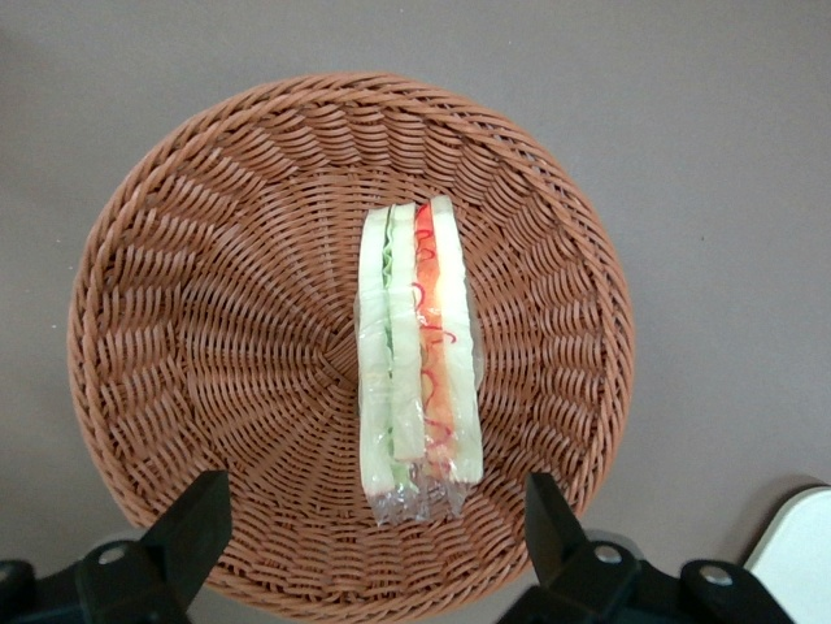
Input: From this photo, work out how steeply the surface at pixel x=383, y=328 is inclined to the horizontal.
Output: About 45°.
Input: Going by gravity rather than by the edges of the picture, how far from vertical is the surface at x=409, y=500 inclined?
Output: About 79°.
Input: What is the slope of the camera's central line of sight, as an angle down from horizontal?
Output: About 83°.
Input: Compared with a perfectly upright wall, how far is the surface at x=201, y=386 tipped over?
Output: About 85°.
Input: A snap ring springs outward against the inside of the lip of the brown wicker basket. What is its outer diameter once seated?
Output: About 0.272 metres.
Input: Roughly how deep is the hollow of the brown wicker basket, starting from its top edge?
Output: About 0.044 metres.
